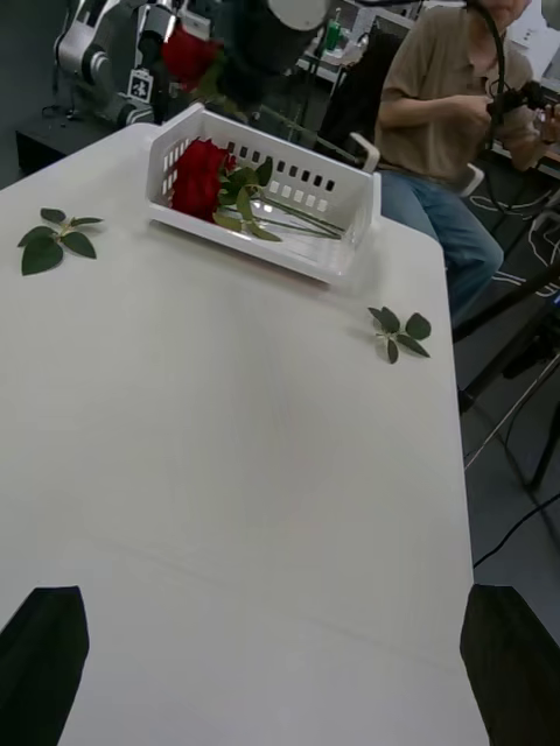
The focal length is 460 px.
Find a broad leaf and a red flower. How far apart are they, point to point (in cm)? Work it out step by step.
Broad leaf: pixel (43, 252), depth ≈ 59.2 cm
Red flower: pixel (197, 184), depth ≈ 69.7 cm
Offset in the image plane ≈ 22.5 cm
Depth offset = 69.7 − 59.2 = 10.5 cm
Total distance = √(offset in the image plane² + depth offset²) = √(22.5² + 10.5²) = 24.8 cm
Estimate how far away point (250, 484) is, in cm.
45.1
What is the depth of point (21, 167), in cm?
214.2
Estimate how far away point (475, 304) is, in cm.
258.1
